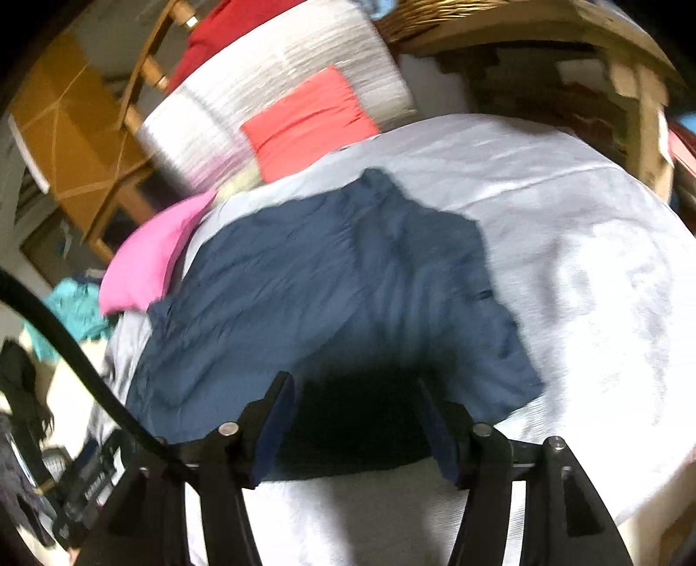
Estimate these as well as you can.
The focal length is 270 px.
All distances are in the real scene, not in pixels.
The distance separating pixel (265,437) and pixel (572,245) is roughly 25.0 cm.
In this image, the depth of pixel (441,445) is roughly 7.8 cm.
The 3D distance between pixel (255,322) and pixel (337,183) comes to 37.7 cm.
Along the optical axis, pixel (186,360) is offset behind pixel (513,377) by 9.6 cm.
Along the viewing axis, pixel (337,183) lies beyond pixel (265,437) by 39.9 cm.
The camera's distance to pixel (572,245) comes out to 16.5 cm.
